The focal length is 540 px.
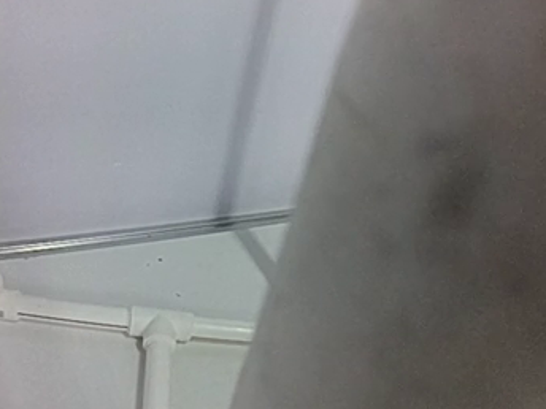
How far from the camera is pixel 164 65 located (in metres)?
0.580

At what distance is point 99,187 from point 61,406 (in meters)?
0.284

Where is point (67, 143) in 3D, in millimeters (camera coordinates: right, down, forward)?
(-235, -68, 586)

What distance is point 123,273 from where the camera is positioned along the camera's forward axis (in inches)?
23.26

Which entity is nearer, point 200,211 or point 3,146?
point 3,146

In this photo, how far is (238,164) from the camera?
0.720 m

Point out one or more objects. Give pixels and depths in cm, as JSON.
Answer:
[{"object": "T-joint", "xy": [157, 325], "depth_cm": 54.2}]

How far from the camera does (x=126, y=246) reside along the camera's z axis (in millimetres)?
623

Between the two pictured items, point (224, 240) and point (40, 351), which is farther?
point (224, 240)

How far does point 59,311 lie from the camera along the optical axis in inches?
20.64

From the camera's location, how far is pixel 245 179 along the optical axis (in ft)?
2.432

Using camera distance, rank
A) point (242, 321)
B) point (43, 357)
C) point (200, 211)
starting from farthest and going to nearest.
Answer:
point (200, 211) > point (242, 321) > point (43, 357)

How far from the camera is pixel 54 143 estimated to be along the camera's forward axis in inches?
22.81

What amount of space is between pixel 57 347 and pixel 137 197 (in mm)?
241

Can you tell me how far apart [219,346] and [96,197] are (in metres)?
0.247

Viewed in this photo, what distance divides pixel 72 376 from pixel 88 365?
21mm

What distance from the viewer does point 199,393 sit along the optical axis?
496 millimetres

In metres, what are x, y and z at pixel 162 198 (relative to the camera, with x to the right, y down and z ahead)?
(-0.144, -0.007, 0.696)
